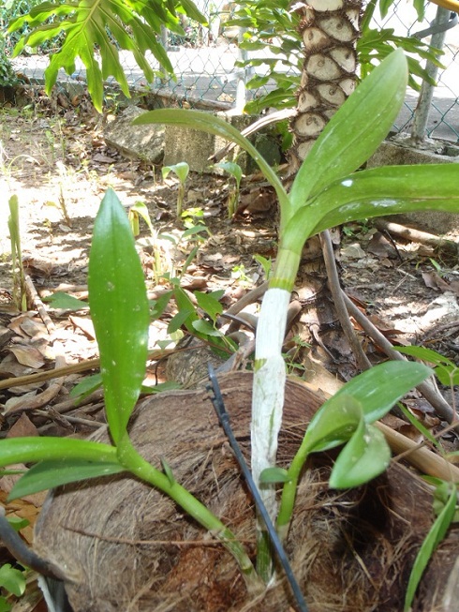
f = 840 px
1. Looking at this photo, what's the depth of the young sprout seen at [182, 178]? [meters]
Around 2.466 meters.
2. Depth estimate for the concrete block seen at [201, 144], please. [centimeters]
It's 303.8 centimeters away.
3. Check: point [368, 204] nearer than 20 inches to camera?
nope
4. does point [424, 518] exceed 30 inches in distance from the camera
yep
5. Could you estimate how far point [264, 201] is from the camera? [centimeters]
272.3 centimeters, roughly.
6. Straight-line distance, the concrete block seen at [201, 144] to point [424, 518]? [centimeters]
Close to 203.1 centimeters.
